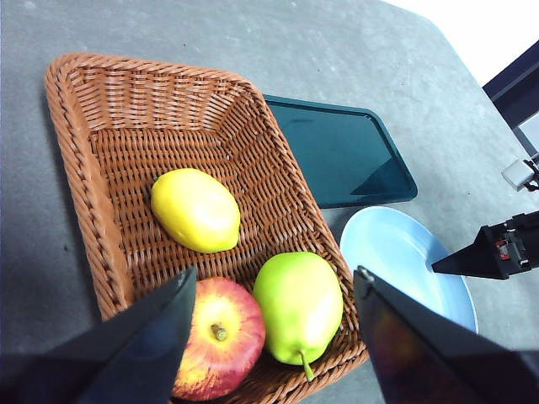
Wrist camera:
Input: Do the fingers need to come up or go down in the wrist cam's view to aim at the green pear?
Output: down
Input: How far do the arm's fingertips sit from the lemon? Give it in cm. Digits only.
Output: 17.5
Input: Quick one: depth of the green pear? Give it in cm. Digits only.
Output: 26.2
